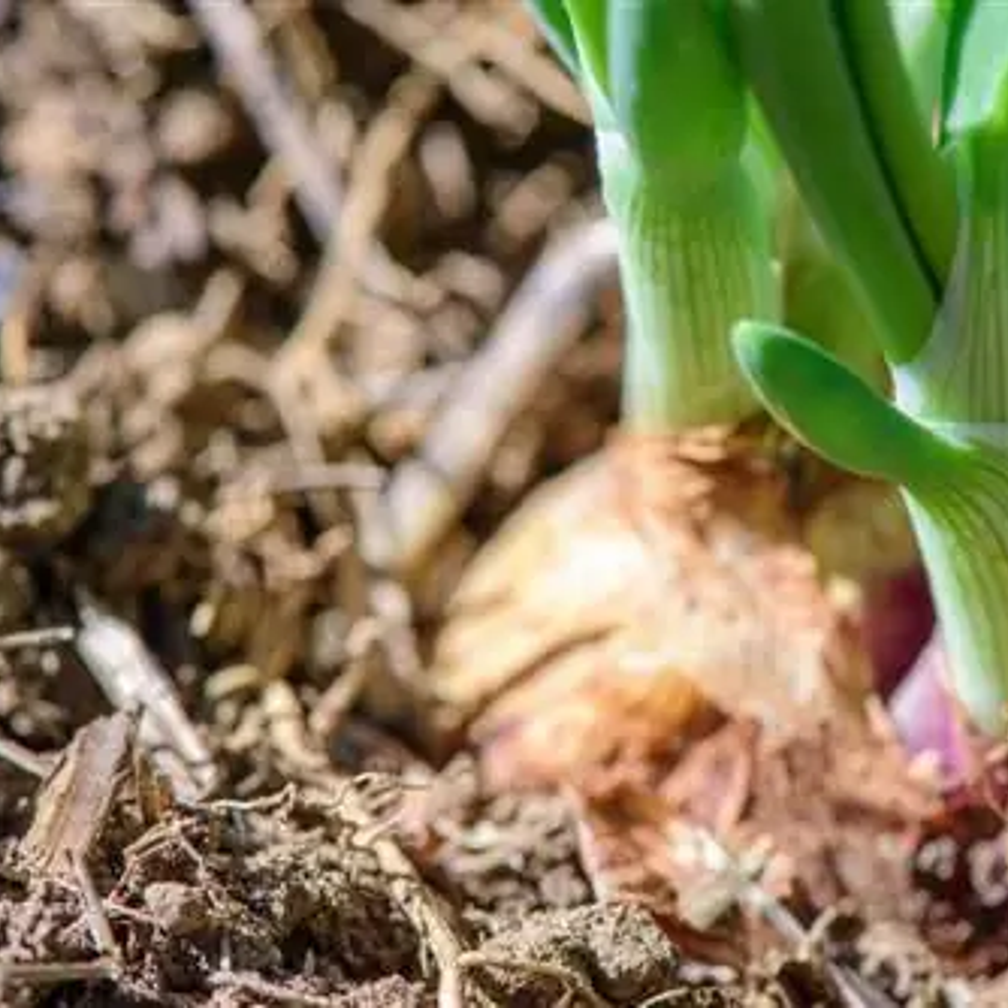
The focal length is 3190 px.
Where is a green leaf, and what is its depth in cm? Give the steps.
Pixel: (837, 408)
Endpoints: (734, 336), (940, 478)
Span in the image = sqrt((940 - 734)^2 + (478 - 336)^2) = 250 px
Real span: about 2.5 cm
Depth = focal length * real span / span in the image = 3190 * 2.5 / 250 = 31.9 cm
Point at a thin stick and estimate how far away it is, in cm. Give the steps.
Pixel: (490, 396)
Endpoints: (378, 565), (608, 221)
Span in the image = sqrt((608 - 378)^2 + (565 - 221)^2) = 414 px
Real span: about 5.7 cm
Depth = focal length * real span / span in the image = 3190 * 5.7 / 414 = 43.9 cm
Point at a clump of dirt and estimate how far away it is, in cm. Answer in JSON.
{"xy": [10, 466], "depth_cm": 38.7}
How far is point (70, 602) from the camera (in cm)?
39.6
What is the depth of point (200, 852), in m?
0.339
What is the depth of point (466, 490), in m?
0.434
